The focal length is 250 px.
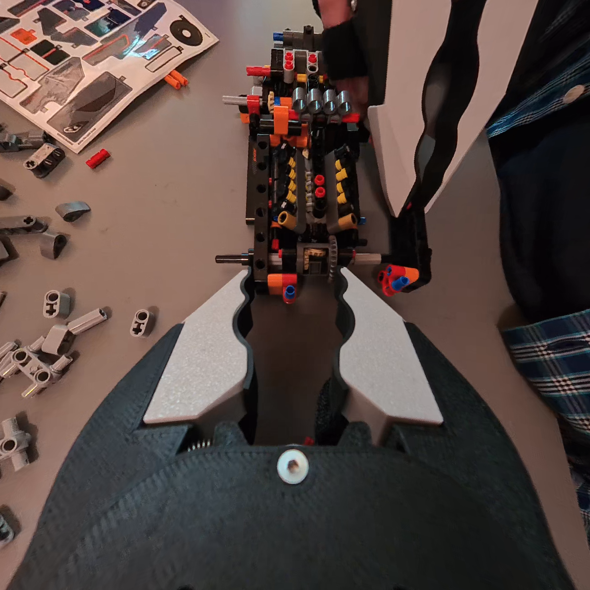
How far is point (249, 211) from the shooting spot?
15.9cm

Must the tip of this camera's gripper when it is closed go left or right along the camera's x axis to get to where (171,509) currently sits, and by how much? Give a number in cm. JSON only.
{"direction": "left", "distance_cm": 2.2}

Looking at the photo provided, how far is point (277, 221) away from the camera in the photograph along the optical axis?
146mm

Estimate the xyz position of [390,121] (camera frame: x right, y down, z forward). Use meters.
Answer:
(0.046, -0.084, 0.120)

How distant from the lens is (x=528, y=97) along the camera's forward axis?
213 millimetres

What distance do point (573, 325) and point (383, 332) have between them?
135 millimetres

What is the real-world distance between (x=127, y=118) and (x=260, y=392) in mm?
212

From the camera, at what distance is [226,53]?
0.20 metres

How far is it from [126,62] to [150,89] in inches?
0.84

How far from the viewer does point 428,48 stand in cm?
10.5

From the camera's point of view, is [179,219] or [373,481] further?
[179,219]

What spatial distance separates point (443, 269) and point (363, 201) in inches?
2.98

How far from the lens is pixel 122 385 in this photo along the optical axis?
6.9 cm

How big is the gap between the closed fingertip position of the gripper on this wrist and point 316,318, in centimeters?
3.4

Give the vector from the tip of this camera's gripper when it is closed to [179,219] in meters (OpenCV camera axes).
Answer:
(-0.076, -0.034, 0.011)

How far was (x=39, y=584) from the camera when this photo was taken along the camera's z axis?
3.9 centimetres

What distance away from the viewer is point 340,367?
0.243 ft

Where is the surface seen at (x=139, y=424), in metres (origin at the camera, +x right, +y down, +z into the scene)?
(-0.038, 0.032, 0.060)

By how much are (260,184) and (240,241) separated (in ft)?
0.12

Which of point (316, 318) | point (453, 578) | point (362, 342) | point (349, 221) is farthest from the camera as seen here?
point (316, 318)

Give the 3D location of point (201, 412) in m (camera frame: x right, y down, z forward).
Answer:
(-0.024, 0.030, 0.063)

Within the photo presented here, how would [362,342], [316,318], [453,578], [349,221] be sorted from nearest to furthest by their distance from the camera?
[453,578] < [362,342] < [349,221] < [316,318]

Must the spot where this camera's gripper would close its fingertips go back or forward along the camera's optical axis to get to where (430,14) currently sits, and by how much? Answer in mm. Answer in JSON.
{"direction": "back", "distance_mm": 52}

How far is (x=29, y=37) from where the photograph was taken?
178 mm

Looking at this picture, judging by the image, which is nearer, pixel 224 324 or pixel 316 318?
pixel 224 324

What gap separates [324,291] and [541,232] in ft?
0.52
